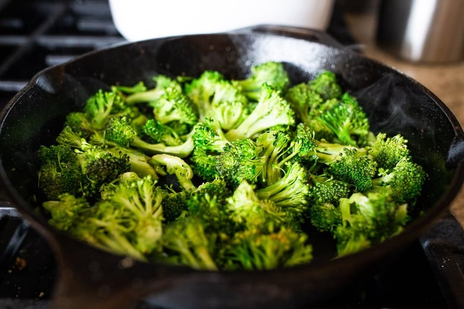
Input: In the real world, how long is the cooked broccoli at column 228, row 171 (centimeters)? Answer in JSON.
Output: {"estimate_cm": 24.0}
Input: Quick one: the bright green broccoli at column 268, row 249 or the cooked broccoli at column 228, row 171, which is farther out from the camera? Answer in JSON.
Output: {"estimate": "cooked broccoli"}
Input: Please estimate how far the bright green broccoli at column 268, row 249 lies from the cooked broccoli at column 228, row 171. Use centimeters. Answer in JSON.
Output: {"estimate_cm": 7.7}
